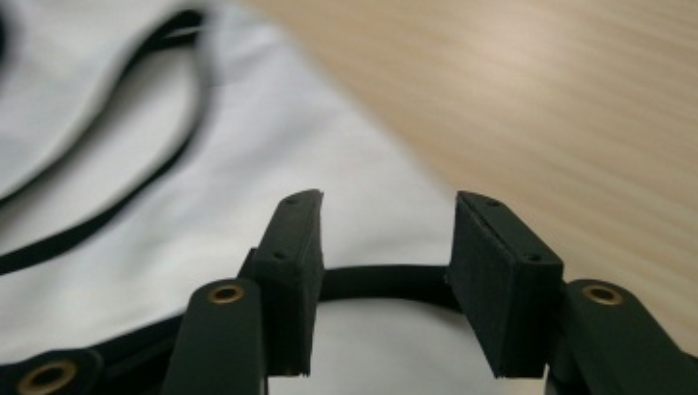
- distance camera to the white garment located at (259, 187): 0.179 m
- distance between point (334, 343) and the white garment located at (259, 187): 0.072 m
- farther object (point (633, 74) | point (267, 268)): point (633, 74)
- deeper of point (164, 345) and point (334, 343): point (334, 343)
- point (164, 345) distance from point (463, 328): 0.112 m
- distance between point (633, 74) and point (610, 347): 0.206 m
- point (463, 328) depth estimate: 0.150 m
